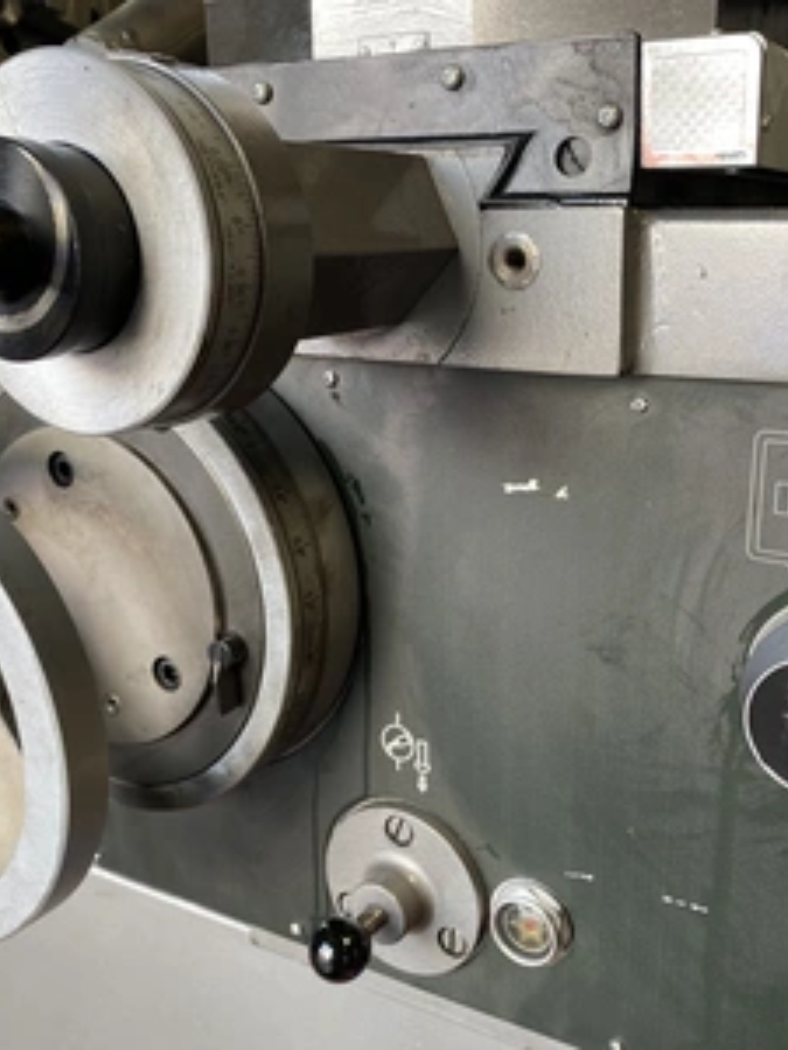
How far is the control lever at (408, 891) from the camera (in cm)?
43.2
